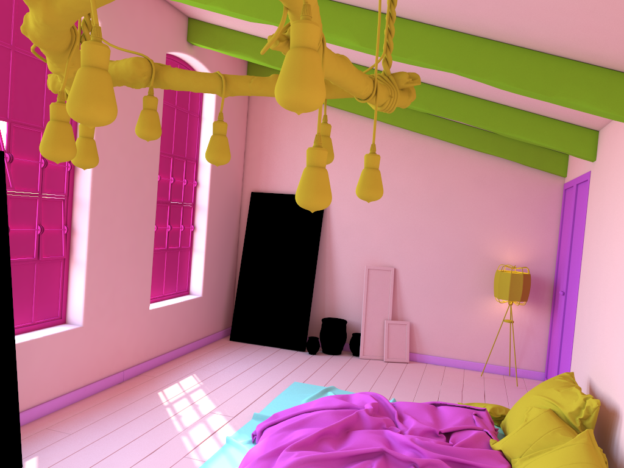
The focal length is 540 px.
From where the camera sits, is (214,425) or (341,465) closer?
(341,465)

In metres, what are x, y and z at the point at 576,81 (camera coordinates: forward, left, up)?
(3.53, -1.73, 1.04)

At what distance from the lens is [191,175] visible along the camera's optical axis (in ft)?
23.5

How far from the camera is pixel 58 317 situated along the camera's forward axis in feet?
16.6

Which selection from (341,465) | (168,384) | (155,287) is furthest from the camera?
(155,287)

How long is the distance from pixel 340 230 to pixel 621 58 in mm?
4884

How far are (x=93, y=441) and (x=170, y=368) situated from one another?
205 cm

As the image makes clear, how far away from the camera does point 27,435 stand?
429 cm

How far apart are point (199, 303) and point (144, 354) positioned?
1282 millimetres

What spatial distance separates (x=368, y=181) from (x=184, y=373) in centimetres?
489

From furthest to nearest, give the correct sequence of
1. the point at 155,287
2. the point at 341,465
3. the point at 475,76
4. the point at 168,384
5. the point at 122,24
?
the point at 155,287
the point at 168,384
the point at 122,24
the point at 475,76
the point at 341,465

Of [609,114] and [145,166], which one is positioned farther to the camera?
[145,166]

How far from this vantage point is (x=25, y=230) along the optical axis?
4617 millimetres

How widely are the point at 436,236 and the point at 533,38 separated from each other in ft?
13.8

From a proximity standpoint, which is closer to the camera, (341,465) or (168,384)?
(341,465)

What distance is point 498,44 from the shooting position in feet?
12.0

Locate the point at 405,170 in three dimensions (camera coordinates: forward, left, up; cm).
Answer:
(752, -130, 96)

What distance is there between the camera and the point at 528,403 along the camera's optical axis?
416cm

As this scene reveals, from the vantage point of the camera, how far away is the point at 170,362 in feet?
21.5

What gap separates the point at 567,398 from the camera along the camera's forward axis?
389 cm

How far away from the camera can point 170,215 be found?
6766mm

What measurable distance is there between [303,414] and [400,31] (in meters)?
3.02

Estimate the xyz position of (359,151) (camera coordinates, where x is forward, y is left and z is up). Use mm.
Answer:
(7707, -682, 1267)
